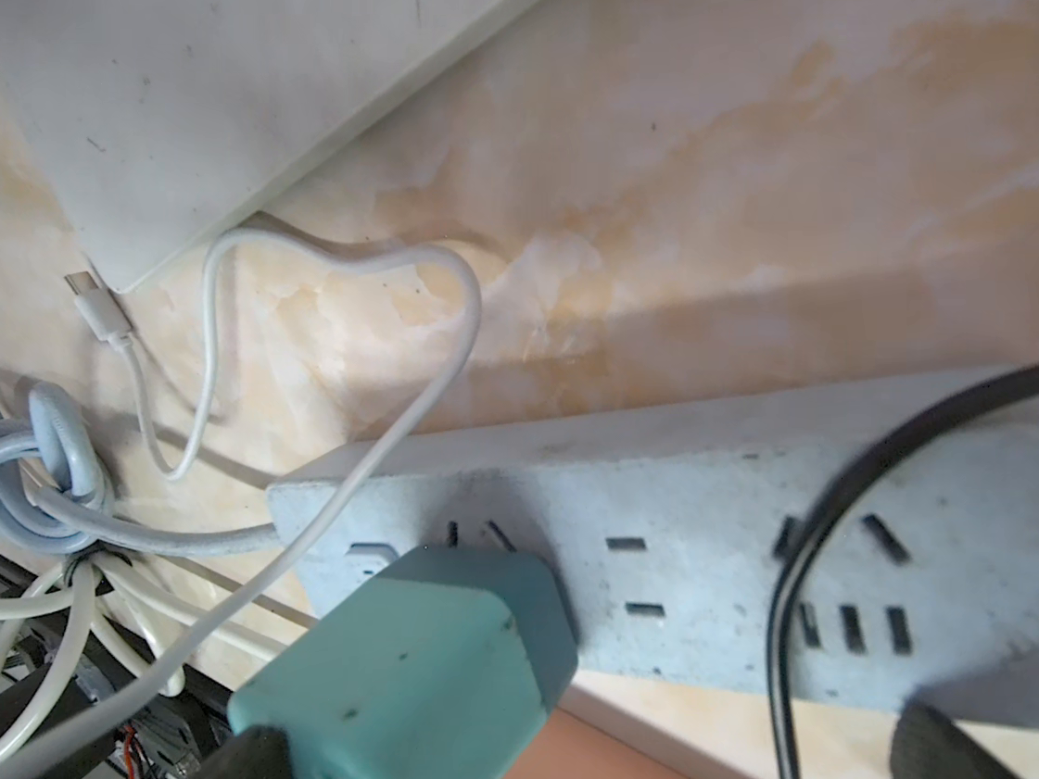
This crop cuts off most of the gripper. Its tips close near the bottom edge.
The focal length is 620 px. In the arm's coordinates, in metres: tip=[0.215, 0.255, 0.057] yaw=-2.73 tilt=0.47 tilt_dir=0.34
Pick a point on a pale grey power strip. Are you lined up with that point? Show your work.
Pale grey power strip: pixel (953, 600)
Where the gripper would land: (657, 650)
Offset right in the picture ≈ 0.042 m
Offset up in the picture ≈ 0.026 m
Picture right, in the arm's axes = (cos(yaw), sin(yaw)) = (cos(-2.73), sin(-2.73)) = (-0.916, -0.400)
Picture up, in the arm's axes = (-sin(yaw), cos(yaw)) = (0.400, -0.916)
Move = offset right · picture right + offset up · picture up = 0.042 · (-0.916, -0.400) + 0.026 · (0.400, -0.916) = (-0.028, -0.041) m
New position = tip + move = (0.215, 0.255) + (-0.028, -0.041) = (0.187, 0.214) m
Length of the move = √((-0.028)² + (-0.041)²) = 0.050 m
Lined up (within 0.02 m)? 0.050 ≥ 0.02, so no
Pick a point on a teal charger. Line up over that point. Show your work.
Teal charger: pixel (409, 697)
Where the gripper would land: (657, 650)
Offset right in the picture ≈ -0.027 m
Offset up in the picture ≈ 0.010 m (measured in the arm's xy plane; from this camera angle, the point appears below the landing spot)
Picture right, in the arm's axes = (cos(yaw), sin(yaw)) = (cos(-2.73), sin(-2.73)) = (-0.916, -0.400)
Picture up, in the arm's axes = (-sin(yaw), cos(yaw)) = (0.400, -0.916)
Move = offset right · picture right + offset up · picture up = -0.027 · (-0.916, -0.400) + 0.010 · (0.400, -0.916) = (0.029, 0.002) m
New position = tip + move = (0.215, 0.255) + (0.029, 0.002) = (0.244, 0.257) m
Length of the move = √(0.029² + 0.002²) = 0.029 m
Lined up before moving (within 0.02 m)? 0.029 ≥ 0.02, so no
